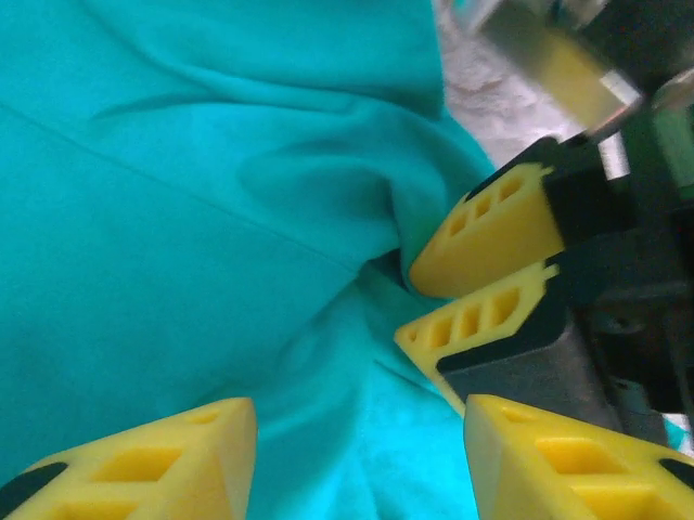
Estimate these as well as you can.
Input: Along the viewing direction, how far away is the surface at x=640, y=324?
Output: 3.3 inches.
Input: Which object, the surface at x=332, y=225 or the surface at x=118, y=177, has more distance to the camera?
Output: The surface at x=332, y=225.
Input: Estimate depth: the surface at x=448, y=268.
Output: 6.1 inches.
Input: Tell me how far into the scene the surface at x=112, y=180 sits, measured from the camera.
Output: 4.6 inches.
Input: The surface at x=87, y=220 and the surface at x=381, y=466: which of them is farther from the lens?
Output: The surface at x=381, y=466.
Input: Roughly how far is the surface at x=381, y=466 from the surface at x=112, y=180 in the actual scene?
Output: 4.9 inches.
